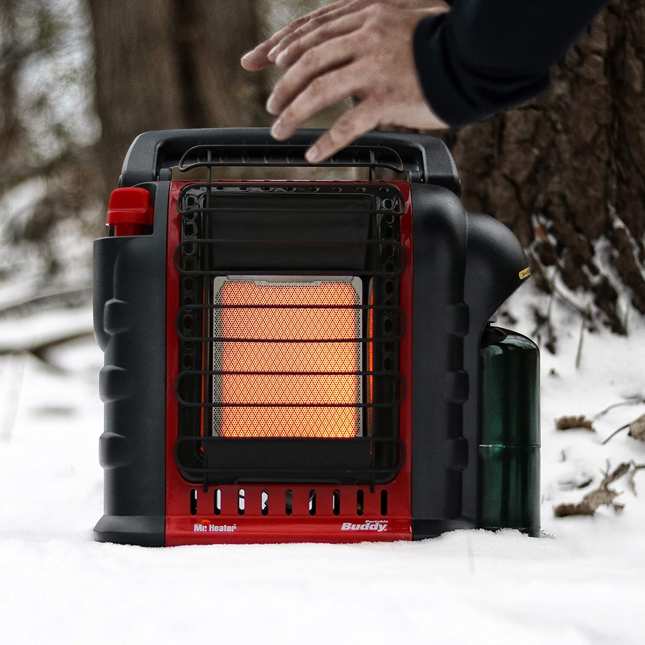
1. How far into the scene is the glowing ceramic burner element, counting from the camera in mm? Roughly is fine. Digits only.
1100
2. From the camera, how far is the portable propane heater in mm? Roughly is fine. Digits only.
1101
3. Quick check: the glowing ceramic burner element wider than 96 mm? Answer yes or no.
Yes
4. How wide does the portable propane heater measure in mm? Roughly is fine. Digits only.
400
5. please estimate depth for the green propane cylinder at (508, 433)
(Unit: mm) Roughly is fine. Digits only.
1109
